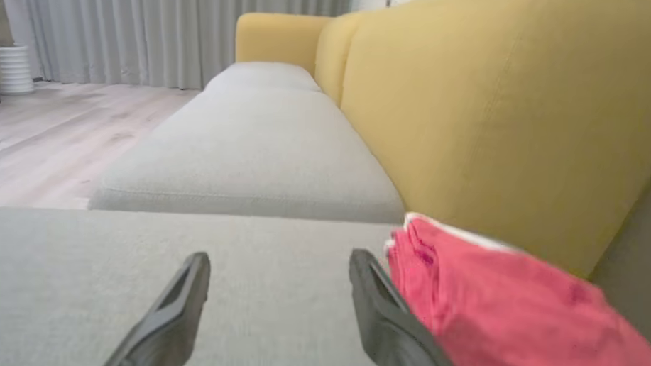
Would you say the spot at (x=583, y=353) or the spot at (x=572, y=155) is farther from the camera?
1) the spot at (x=572, y=155)
2) the spot at (x=583, y=353)
1
Please identify which of the spot at (x=413, y=88) and the mustard-yellow backrest @ (x=494, y=114) is nearest the camera.
1) the spot at (x=413, y=88)
2) the mustard-yellow backrest @ (x=494, y=114)
2
Am I right that the spot at (x=138, y=84) is closer to the camera than the spot at (x=272, y=289), or not?
1) No
2) Yes
1
what is distance of the spot at (x=23, y=298) to the camera
1) 23.1 cm
2) 40.1 cm
1
How far off is the spot at (x=37, y=134) from whoever took this picture?
1) 81.6 cm
2) 773.1 cm
3) 172.7 cm
4) 365.4 cm
3
